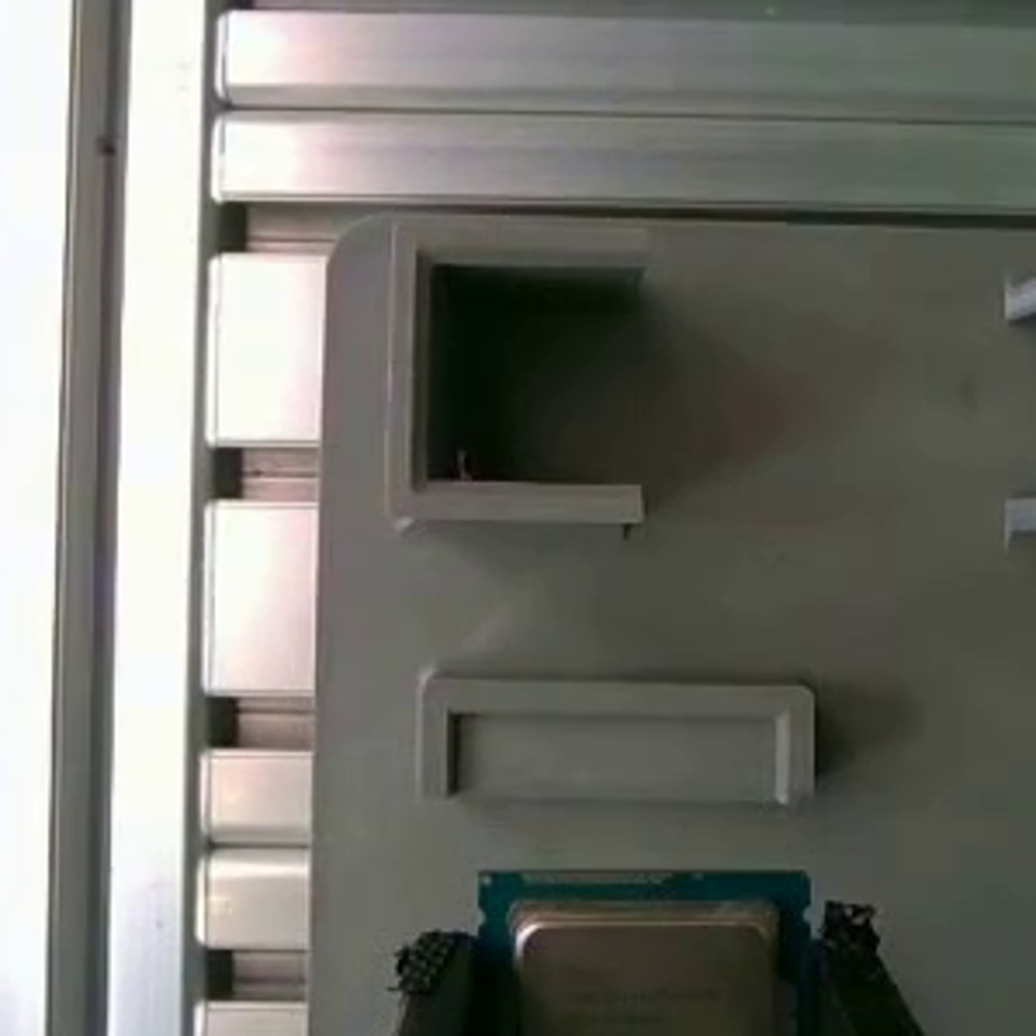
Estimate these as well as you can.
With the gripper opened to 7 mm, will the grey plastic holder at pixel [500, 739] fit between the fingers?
No.
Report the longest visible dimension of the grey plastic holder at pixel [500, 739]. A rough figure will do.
My estimate is 58 mm.
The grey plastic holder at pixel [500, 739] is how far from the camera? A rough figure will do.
Looks like 205 mm.
